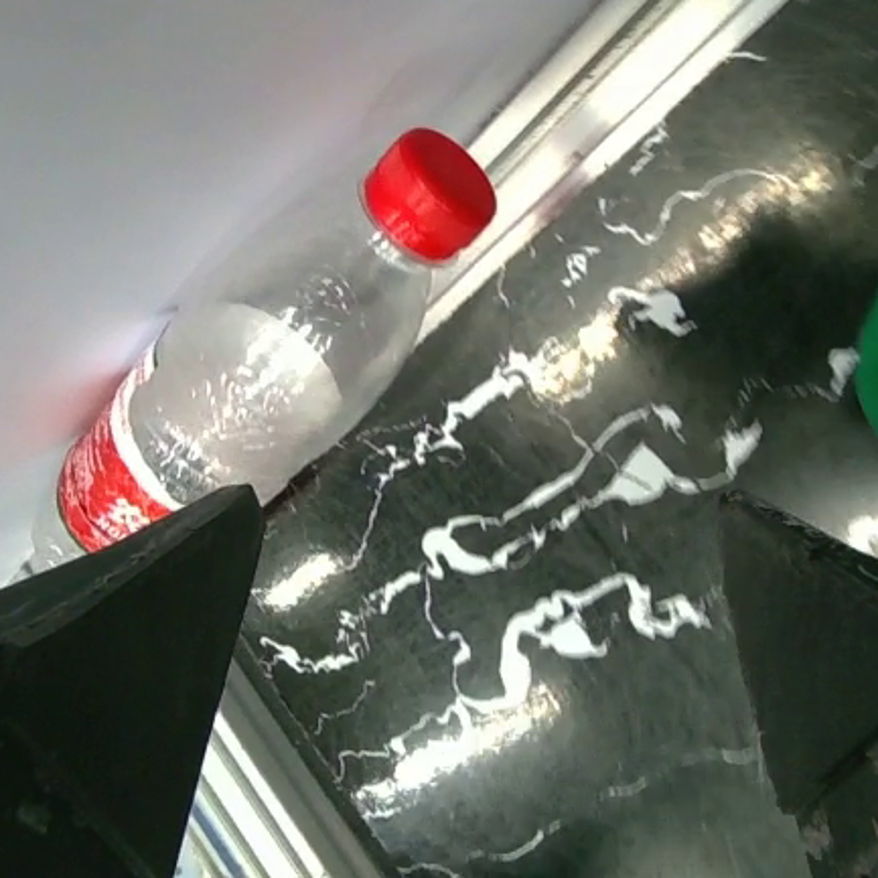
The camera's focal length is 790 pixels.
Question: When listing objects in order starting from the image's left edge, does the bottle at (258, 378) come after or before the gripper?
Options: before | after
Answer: before

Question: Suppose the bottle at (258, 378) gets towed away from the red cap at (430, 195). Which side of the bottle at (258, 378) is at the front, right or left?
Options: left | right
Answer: left

